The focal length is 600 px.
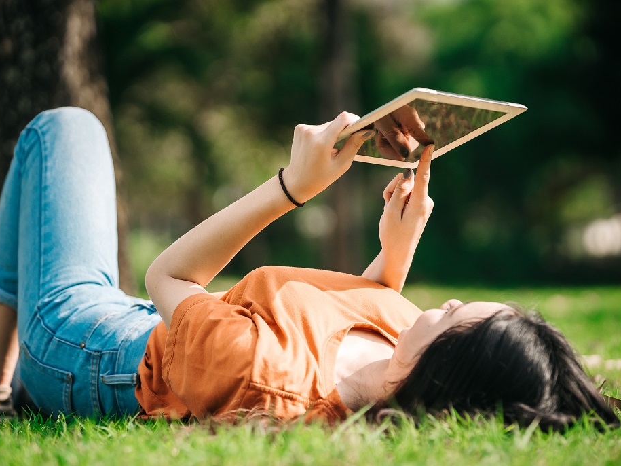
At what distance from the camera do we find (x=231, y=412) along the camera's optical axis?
1.78m

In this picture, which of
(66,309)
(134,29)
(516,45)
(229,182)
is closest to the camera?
(66,309)

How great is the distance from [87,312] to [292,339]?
920 millimetres

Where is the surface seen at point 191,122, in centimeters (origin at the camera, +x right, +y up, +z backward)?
(-305, 283, -1550)

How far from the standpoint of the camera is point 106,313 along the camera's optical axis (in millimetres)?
2312

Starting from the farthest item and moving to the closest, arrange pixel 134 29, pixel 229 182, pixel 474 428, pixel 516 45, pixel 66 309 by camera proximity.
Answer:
pixel 229 182 → pixel 516 45 → pixel 134 29 → pixel 66 309 → pixel 474 428

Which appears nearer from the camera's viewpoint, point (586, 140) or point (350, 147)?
point (350, 147)

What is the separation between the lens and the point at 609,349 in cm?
397

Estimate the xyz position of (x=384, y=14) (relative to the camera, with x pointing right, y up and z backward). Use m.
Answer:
(1.79, 5.29, -14.67)

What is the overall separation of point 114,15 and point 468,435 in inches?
489

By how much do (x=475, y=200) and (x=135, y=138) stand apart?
30.5ft

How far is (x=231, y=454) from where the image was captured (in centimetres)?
152

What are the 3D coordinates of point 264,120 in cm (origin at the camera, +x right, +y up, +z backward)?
(-117, 284, -1529)

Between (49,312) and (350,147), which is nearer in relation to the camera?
(350,147)

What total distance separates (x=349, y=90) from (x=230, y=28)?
4.31 meters

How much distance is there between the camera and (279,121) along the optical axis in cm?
1527

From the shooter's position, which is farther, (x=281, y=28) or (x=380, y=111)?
(x=281, y=28)

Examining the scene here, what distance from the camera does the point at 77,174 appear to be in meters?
2.58

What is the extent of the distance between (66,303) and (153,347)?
0.50 meters

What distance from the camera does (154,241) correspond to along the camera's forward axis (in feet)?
74.4

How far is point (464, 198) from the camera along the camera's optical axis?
1638 cm

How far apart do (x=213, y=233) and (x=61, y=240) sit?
2.72ft

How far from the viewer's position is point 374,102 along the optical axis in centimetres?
1573
